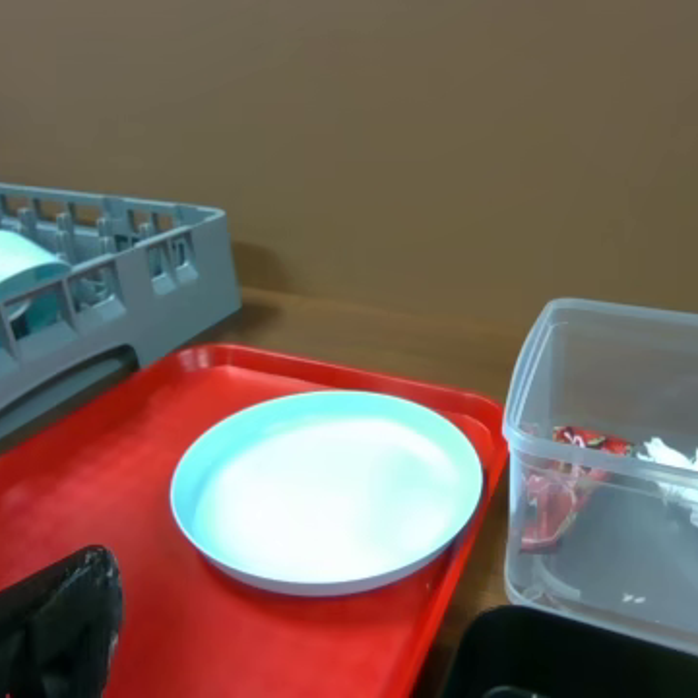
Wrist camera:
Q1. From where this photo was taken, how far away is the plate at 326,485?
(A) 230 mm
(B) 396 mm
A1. (B) 396 mm

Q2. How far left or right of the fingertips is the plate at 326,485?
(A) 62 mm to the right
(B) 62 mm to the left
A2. (B) 62 mm to the left

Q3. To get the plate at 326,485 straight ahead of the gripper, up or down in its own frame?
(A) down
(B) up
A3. (A) down

